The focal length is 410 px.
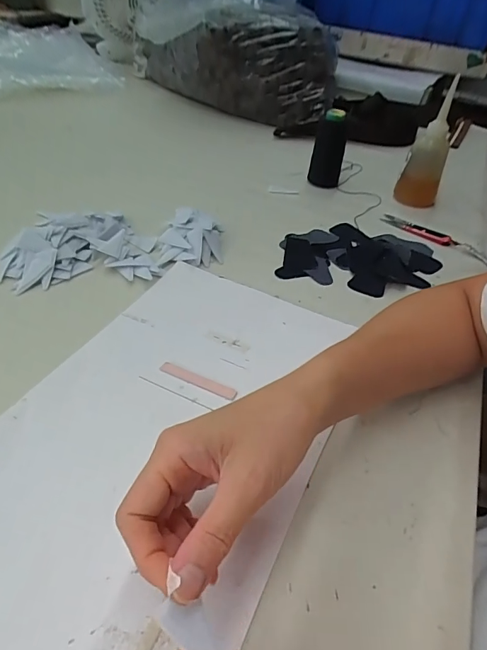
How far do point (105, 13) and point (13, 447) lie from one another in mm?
1277

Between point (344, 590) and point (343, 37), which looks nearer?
point (344, 590)

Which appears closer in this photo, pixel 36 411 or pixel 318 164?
pixel 36 411

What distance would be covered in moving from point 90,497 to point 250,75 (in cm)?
87.1

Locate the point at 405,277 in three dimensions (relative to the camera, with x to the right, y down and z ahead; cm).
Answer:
(19.6, -5.8, 50.0)

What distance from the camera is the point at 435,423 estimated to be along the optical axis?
0.354 m

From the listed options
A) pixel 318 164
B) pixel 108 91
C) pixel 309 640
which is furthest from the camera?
pixel 108 91

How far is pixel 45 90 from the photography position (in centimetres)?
89.1

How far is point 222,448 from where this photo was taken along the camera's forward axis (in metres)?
0.219

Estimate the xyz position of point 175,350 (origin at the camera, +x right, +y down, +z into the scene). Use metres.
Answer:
(-0.064, 0.024, 0.391)

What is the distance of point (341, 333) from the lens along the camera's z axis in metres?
0.419

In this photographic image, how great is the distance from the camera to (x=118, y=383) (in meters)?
0.360

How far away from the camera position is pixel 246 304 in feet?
1.443

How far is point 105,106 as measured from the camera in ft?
3.066

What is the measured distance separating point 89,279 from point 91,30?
1.169 metres

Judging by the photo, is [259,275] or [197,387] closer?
[197,387]

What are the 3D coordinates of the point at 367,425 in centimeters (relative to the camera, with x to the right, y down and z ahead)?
(10.4, 8.4, 34.8)

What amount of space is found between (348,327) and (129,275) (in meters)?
0.249

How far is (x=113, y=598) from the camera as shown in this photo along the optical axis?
0.794 ft

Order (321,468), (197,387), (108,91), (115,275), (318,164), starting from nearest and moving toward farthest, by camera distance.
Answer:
(321,468), (197,387), (115,275), (318,164), (108,91)

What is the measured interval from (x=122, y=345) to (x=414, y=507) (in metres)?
0.278

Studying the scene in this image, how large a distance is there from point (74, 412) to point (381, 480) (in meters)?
0.245

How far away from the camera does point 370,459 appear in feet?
1.058
